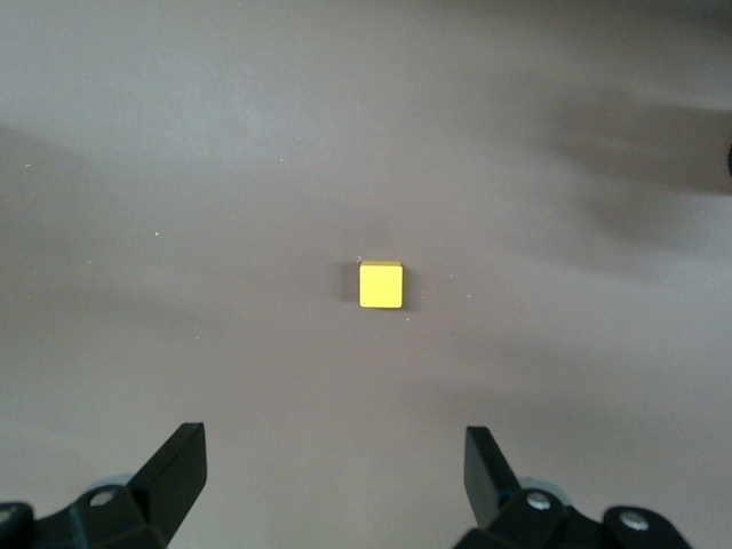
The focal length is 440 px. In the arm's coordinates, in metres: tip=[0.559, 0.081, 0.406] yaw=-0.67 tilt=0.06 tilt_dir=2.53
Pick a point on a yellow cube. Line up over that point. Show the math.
Yellow cube: at (382, 277)
Going straight down, the gripper lands at: (376, 290)
Offset right in the image: about 0.007 m
Offset up in the image: about 0.016 m
Image right, in the arm's axes = (cos(yaw), sin(yaw)) = (cos(-0.67), sin(-0.67)) = (0.784, -0.621)
Image up, in the arm's axes = (-sin(yaw), cos(yaw)) = (0.621, 0.784)
Move = offset right * image right + offset up * image up = 0.007 * (0.784, -0.621) + 0.016 * (0.621, 0.784) = (0.015, 0.008) m
New position = tip + move = (0.559, 0.081) + (0.015, 0.008) = (0.574, 0.089) m
Length of the move = sqrt(0.015^2 + 0.008^2) = 0.017 m
Lined up to begin with (within 0.02 m)? 0.017 < 0.02, so yes
